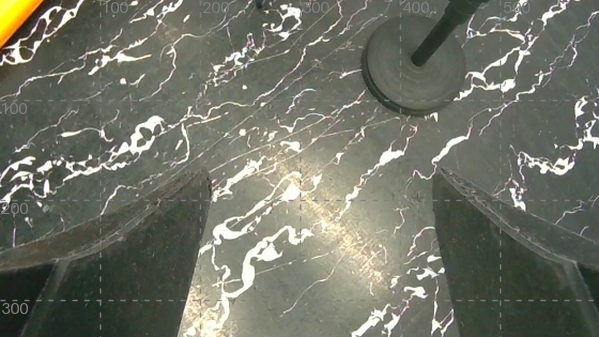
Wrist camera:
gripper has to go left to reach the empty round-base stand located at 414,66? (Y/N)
N
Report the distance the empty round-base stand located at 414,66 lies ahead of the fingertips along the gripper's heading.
0.258m
